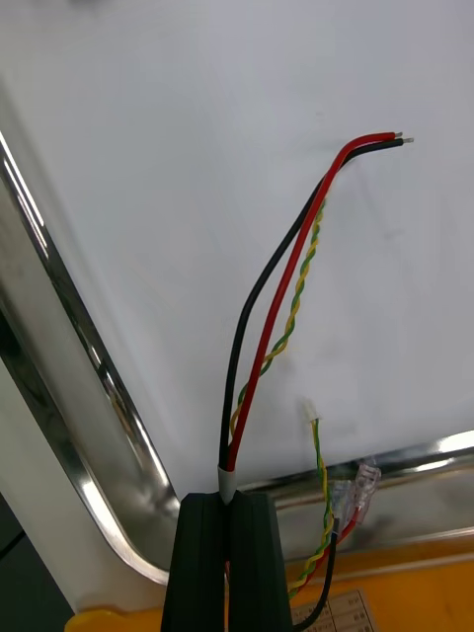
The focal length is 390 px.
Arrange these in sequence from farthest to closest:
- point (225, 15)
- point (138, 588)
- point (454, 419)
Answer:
point (138, 588) → point (454, 419) → point (225, 15)

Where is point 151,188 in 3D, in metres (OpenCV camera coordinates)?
(-0.029, -0.047, 0.144)

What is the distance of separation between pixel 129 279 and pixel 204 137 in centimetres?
6.1

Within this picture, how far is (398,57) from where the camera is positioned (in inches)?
4.78

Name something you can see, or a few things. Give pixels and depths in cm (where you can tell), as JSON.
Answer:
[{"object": "cables", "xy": [265, 326]}, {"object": "pale printed label", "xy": [344, 604], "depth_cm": 17.9}, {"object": "yellow bin", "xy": [415, 585], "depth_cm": 17.8}]

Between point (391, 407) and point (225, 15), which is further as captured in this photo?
point (391, 407)

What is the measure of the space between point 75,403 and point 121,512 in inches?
1.99

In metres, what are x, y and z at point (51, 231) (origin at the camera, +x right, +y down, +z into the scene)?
(-0.070, -0.034, 0.155)

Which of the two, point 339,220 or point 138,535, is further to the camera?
point 138,535

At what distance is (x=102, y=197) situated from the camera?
0.148 meters

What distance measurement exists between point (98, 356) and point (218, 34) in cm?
12.8

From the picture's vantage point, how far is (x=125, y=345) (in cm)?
16.6

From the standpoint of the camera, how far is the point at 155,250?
0.151 m

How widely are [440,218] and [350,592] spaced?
0.571 ft

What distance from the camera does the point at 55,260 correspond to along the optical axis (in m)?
0.156

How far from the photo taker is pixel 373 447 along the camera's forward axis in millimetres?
164

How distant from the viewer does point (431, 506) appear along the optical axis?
0.149 meters

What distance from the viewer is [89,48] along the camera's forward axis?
133mm
